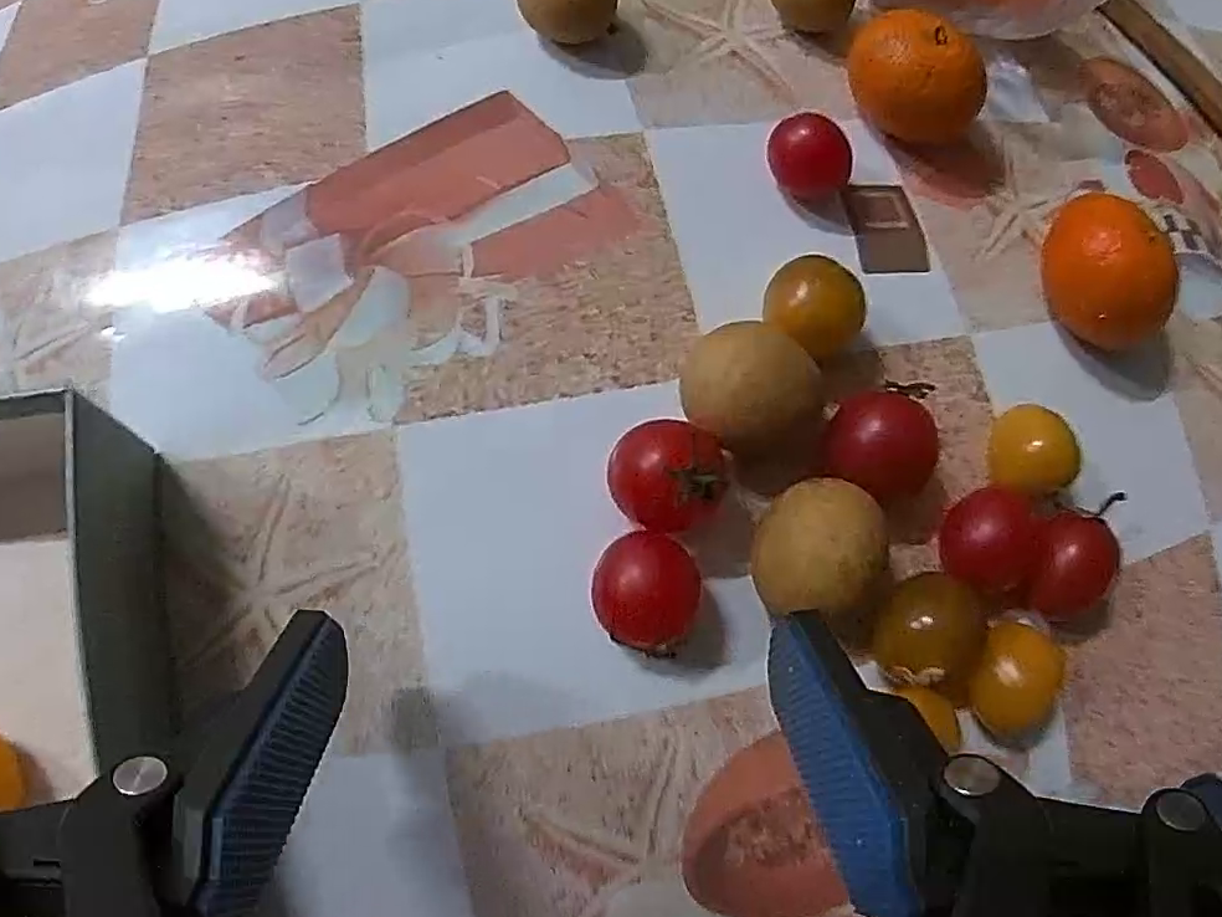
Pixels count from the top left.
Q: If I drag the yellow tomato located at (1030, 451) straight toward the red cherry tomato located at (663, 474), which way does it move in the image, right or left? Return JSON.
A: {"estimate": "left"}
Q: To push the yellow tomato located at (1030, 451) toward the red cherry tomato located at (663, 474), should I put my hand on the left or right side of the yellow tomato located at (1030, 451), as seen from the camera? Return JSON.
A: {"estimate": "right"}
